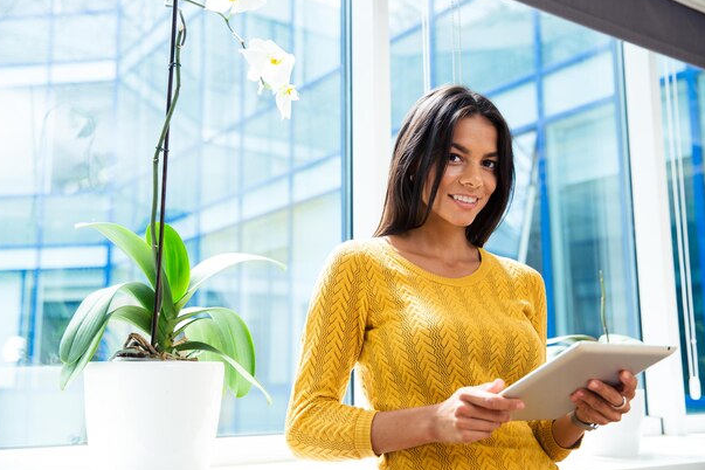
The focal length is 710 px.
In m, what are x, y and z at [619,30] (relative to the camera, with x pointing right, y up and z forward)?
(0.92, 0.71, 2.45)

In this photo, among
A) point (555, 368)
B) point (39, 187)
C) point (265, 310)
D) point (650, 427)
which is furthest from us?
point (650, 427)

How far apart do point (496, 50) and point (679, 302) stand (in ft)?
4.05

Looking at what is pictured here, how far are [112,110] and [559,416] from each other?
1179 millimetres

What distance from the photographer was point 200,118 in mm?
1803

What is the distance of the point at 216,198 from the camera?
1792 mm

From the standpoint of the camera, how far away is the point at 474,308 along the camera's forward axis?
134 cm

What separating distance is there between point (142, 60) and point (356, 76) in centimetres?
63

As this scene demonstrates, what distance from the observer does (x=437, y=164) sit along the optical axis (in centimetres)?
134

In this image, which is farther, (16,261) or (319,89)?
(319,89)

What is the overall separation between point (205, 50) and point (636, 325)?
1.90 m

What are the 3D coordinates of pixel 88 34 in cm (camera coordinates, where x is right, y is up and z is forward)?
(-62, 47, 164)

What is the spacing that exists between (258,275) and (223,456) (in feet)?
1.49

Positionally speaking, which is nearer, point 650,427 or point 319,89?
point 319,89

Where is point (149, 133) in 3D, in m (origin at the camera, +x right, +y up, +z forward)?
(-0.49, 0.24, 1.69)

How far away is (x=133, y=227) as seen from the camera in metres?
1.65

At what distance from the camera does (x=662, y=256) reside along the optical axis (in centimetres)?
264

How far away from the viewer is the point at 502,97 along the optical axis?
2.47 meters

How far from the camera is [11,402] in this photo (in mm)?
1456

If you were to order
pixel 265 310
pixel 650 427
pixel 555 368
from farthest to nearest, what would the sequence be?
1. pixel 650 427
2. pixel 265 310
3. pixel 555 368

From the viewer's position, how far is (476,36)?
2396mm

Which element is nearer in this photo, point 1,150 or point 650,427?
point 1,150

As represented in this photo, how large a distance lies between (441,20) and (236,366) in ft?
4.72
